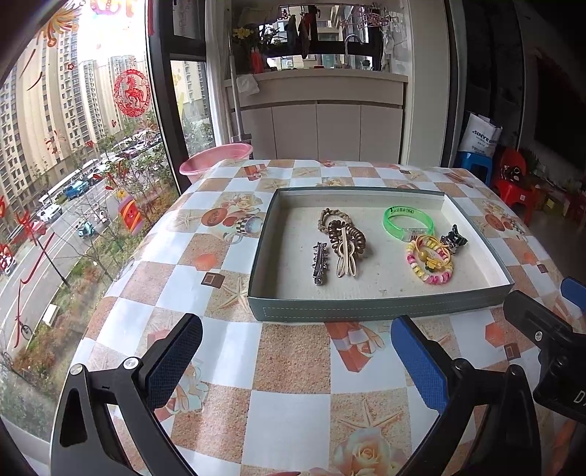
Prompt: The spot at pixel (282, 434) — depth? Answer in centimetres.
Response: Maybe 12.6 centimetres.

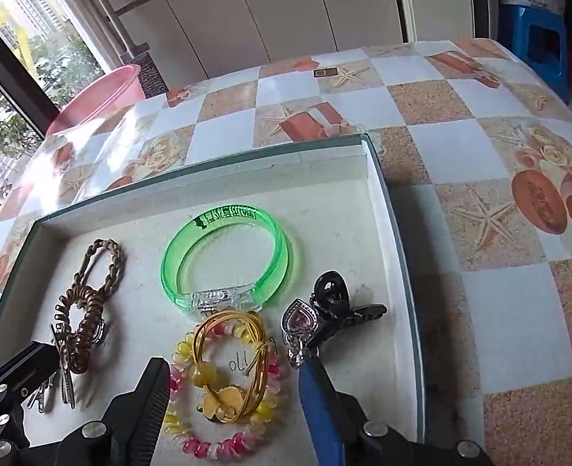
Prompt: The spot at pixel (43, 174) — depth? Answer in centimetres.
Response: Maybe 36.7 centimetres.

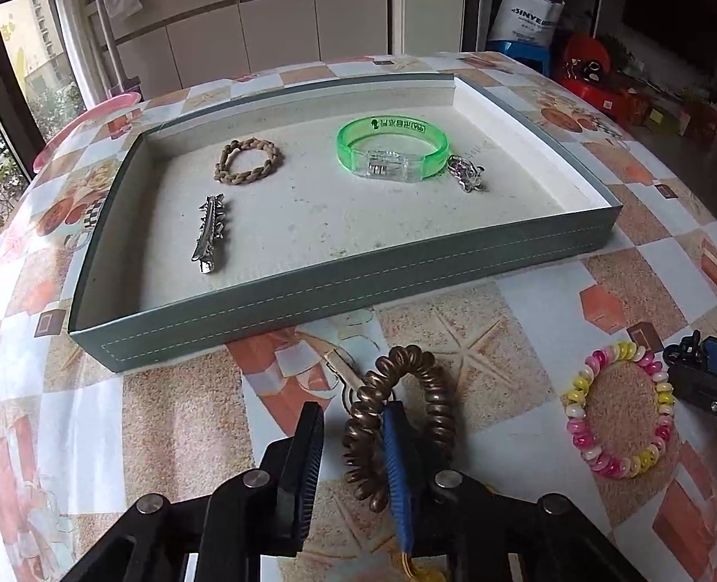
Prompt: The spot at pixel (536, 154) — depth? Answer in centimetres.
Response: Maybe 21.8 centimetres.

